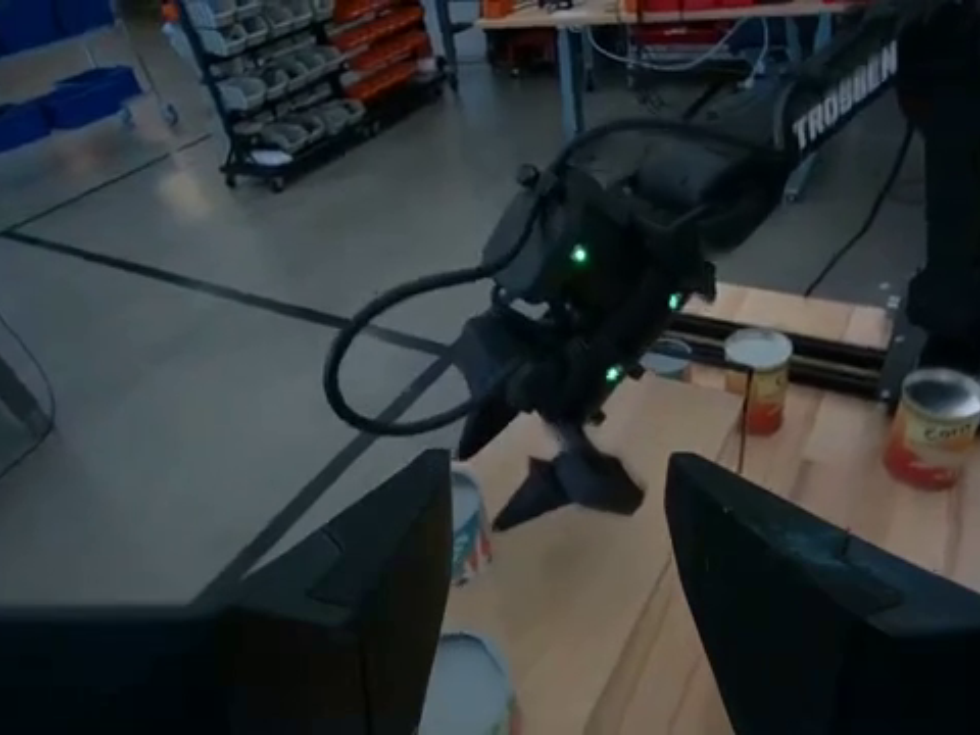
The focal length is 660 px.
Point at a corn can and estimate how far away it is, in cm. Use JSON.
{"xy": [470, 562], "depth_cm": 46.3}
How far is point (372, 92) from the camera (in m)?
4.747
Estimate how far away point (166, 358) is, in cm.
272.8
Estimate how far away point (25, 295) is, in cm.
338.7
